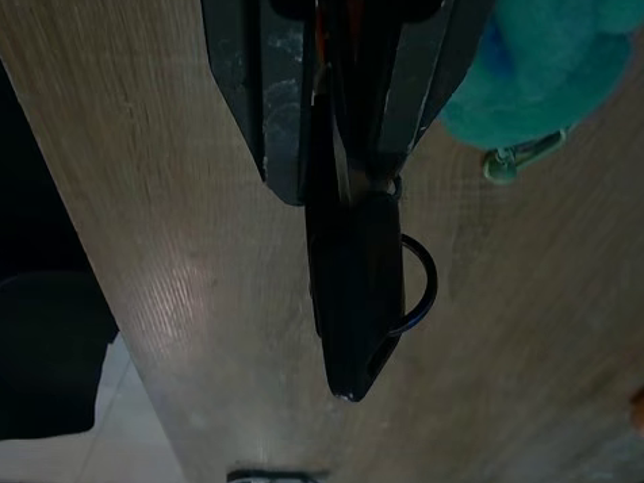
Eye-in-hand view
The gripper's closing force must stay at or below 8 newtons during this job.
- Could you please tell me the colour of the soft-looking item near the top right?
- Teal green
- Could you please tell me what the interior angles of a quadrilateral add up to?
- The interior angles of a quadrilateral add up to 360 degrees.
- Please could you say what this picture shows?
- A robot-style gripper is holding a black object with a ring over a wood-grain surface in dim light.
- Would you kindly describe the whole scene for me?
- A dark gripper reaches down from the top of the view and holds a flat black object with a ring attached to its side. Beneath it is a brown wood-grain surface, with a soft, bright item and a small metal clasp near the upper right. The lighting is dim, and a dark shape and pale tiles can be seen past the surface's edge on the left.
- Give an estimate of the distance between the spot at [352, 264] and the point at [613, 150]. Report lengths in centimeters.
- Straight-line distance, the spot at [352, 264] to the point at [613, 150]: 27.0 cm.
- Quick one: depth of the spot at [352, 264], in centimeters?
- The spot at [352, 264] is at a depth of 9.1 cm.
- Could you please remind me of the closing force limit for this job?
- 8 newtons
